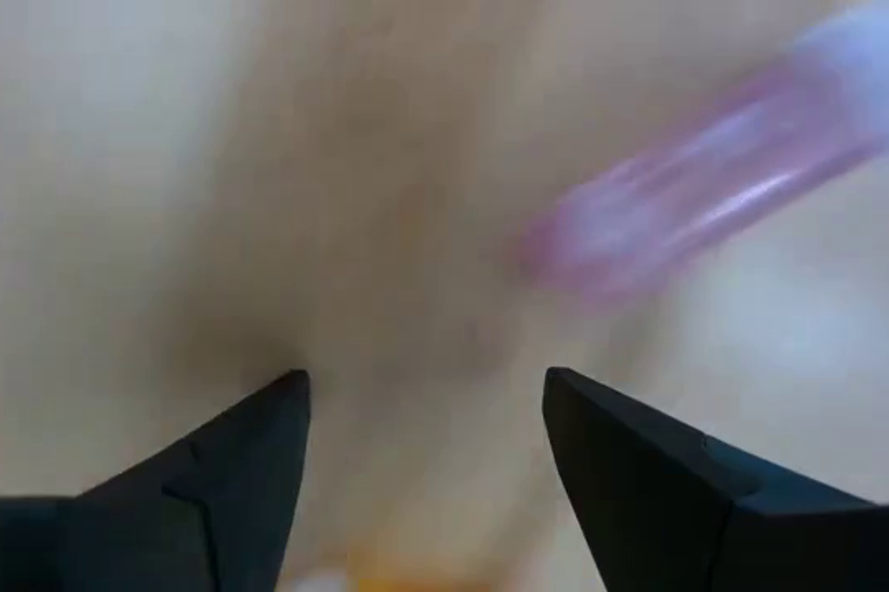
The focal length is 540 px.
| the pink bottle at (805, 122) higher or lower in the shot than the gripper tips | Higher |
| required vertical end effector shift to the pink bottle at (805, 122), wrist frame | 53 mm up |
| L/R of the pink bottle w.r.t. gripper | Right |
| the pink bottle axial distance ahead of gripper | 20 mm |
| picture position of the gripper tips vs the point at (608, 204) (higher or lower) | Lower |
